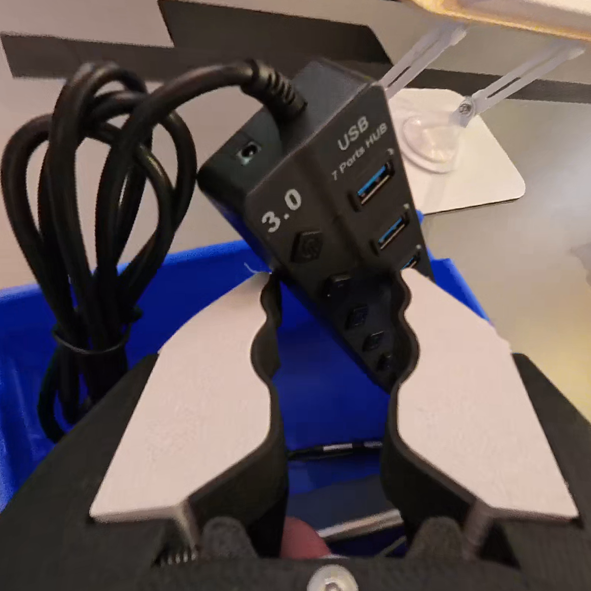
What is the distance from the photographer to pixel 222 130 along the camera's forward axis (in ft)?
1.204

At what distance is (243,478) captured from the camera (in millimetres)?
68

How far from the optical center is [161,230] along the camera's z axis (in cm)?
11.2

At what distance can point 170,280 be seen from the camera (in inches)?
7.48

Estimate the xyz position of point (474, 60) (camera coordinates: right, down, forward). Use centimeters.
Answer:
(25.5, -33.0, 56.5)

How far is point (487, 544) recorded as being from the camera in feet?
0.192

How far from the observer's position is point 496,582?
0.153ft

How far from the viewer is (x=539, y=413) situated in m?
0.072

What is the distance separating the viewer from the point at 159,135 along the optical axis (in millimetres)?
345

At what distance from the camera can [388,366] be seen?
157 mm

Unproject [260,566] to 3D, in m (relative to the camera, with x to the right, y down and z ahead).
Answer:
(-0.004, 0.034, 0.051)

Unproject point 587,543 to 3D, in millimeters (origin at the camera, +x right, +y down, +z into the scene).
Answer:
(41, 35, 53)
